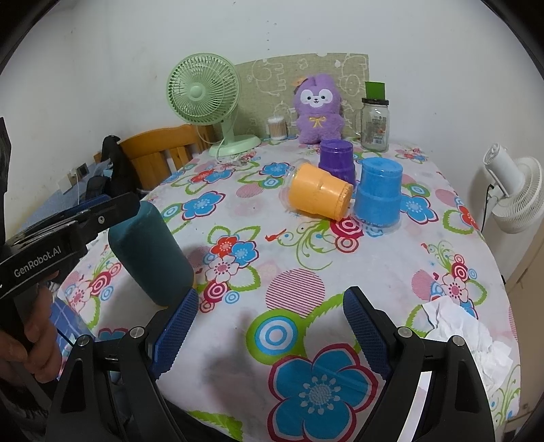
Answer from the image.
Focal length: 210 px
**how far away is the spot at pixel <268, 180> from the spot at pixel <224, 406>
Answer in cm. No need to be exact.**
38cm

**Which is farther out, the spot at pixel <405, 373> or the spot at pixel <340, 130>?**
the spot at pixel <340, 130>

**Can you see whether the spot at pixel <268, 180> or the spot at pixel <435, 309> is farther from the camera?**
the spot at pixel <268, 180>

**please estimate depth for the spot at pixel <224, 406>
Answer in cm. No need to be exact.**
12cm

